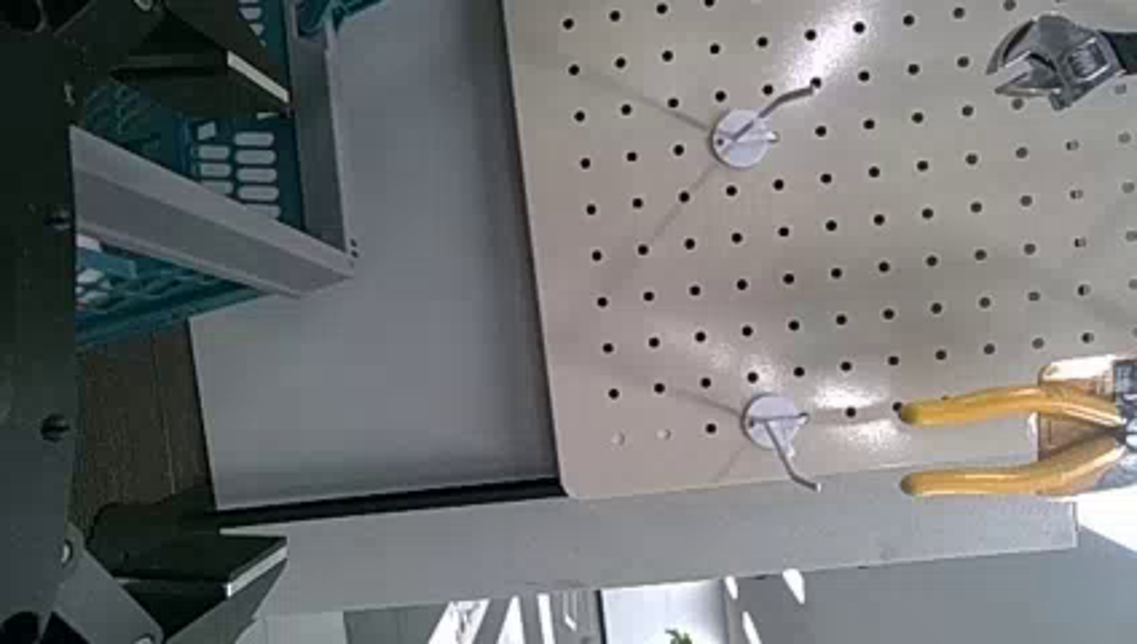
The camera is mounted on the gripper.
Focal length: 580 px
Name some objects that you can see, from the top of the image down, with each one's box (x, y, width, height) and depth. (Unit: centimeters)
beige pegboard: [507, 0, 630, 496], 35.2 cm
metal adjustable wrench: [987, 13, 150, 97], 25.8 cm
yellow-handled pliers: [901, 384, 236, 112], 27.0 cm
white hook: [743, 394, 78, 97], 35.8 cm

